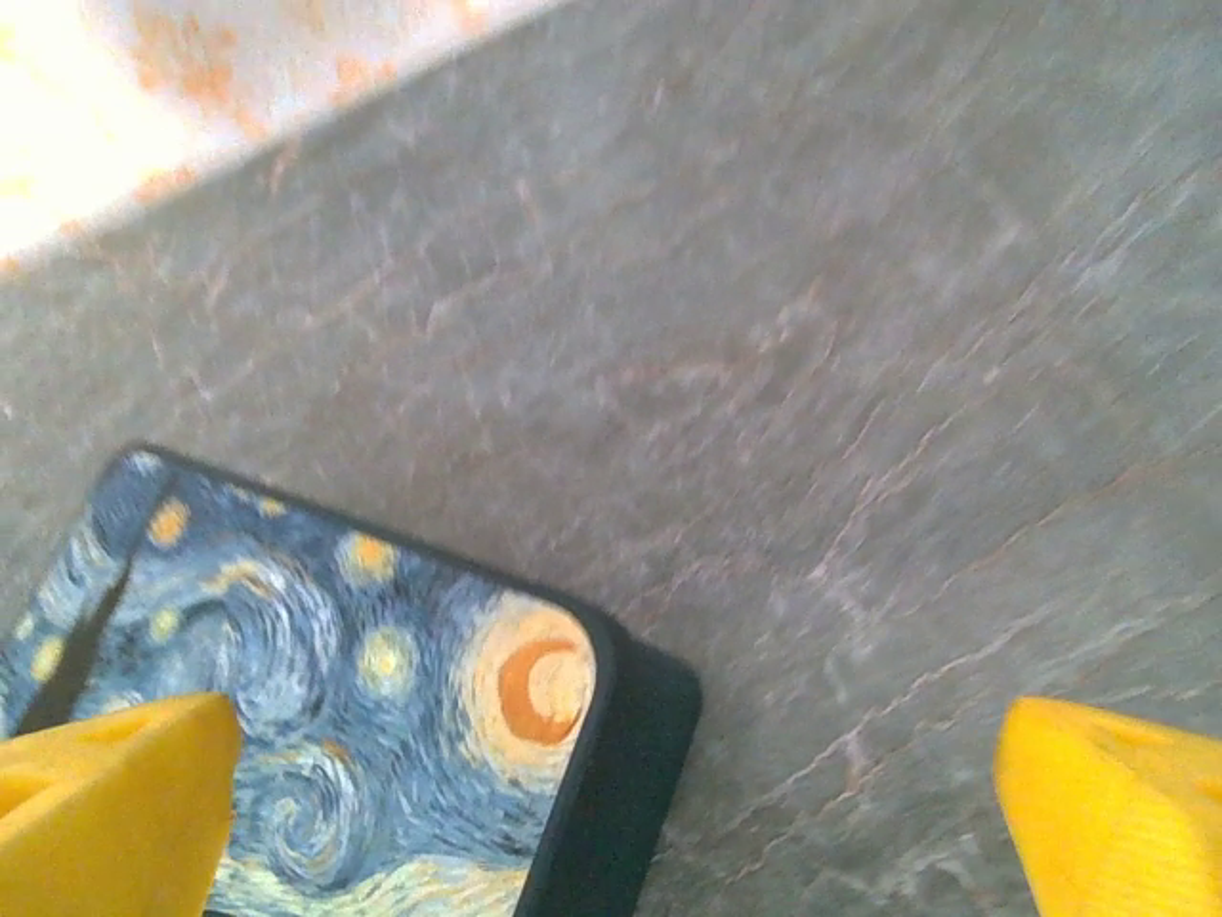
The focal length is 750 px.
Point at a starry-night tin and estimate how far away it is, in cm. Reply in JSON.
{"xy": [464, 744], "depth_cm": 14.4}
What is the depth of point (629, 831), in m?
0.179
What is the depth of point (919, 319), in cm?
22.5
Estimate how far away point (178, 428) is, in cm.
33.0
